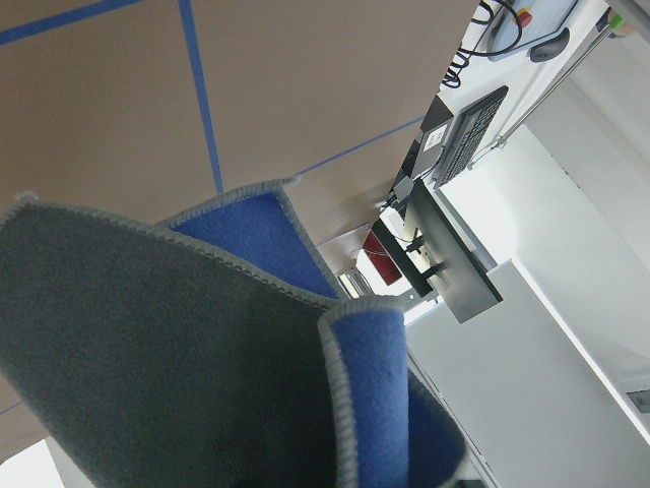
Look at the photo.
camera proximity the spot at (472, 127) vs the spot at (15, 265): The spot at (15, 265).
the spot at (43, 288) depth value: 19.2 centimetres.
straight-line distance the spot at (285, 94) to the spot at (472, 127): 85.8 centimetres.
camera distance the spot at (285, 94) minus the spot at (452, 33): -8.9 centimetres.
